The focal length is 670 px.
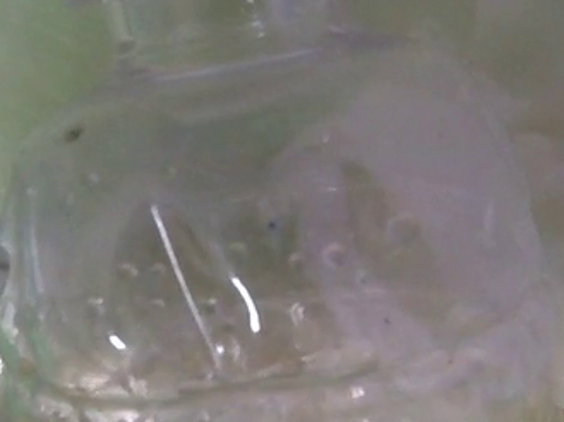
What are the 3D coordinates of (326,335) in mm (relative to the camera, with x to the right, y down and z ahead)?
(5, 13, 72)

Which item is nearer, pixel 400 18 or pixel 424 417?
pixel 424 417

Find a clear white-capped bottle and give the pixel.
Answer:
(270, 289)

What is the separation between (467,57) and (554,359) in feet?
0.20

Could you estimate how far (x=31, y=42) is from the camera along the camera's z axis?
0.10 m

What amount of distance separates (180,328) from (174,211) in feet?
0.04

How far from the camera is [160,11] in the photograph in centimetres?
8.4

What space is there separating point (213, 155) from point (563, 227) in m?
0.07

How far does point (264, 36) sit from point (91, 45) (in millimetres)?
32

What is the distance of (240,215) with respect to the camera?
0.07 m

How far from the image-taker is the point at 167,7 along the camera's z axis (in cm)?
8.3

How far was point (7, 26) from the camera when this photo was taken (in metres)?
0.10

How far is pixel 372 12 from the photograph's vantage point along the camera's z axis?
10.4 centimetres

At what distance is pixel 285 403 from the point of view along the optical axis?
70mm

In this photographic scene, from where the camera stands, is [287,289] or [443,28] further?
[443,28]

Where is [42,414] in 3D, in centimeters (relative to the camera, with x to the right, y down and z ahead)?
(-2.6, 2.2, 7.4)

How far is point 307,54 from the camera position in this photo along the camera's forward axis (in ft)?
0.27
